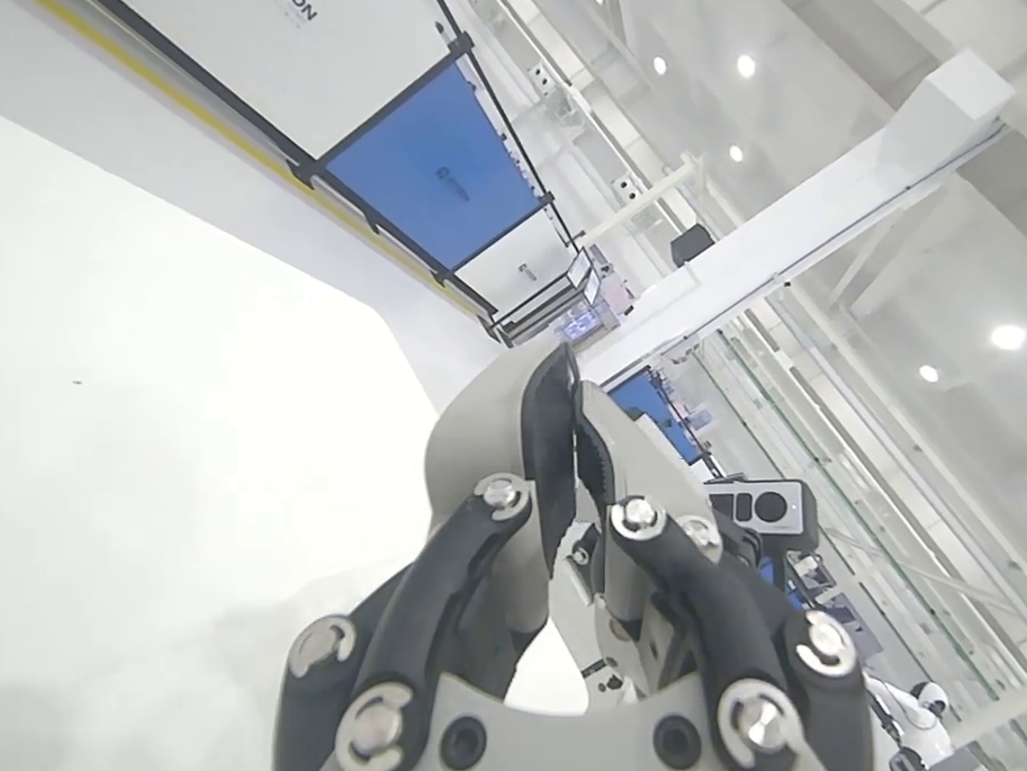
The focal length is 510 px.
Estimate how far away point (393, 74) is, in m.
2.302
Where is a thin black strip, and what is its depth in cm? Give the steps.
Location: (426, 78)
Opposite edges: (322, 167), (470, 38)
Size in the image = √((470 − 322)² + (167 − 38)²) = 196 px
Actual size ≈ 94.3 cm
Distance = focal length × actual size / size in the image = 510 × 94.3 / 196 = 245.4 cm
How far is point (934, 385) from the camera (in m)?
4.022
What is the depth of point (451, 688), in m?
0.068
